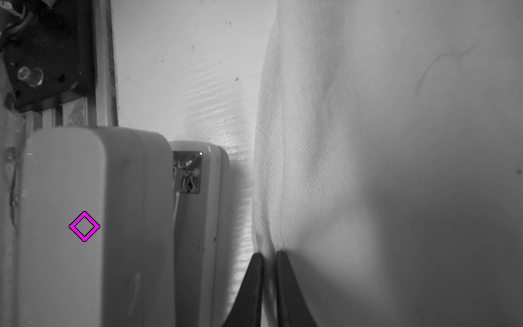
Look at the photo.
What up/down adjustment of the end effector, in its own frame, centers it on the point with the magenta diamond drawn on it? Shift 4.8 centimetres up to line up.
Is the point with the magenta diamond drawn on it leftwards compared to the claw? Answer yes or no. yes
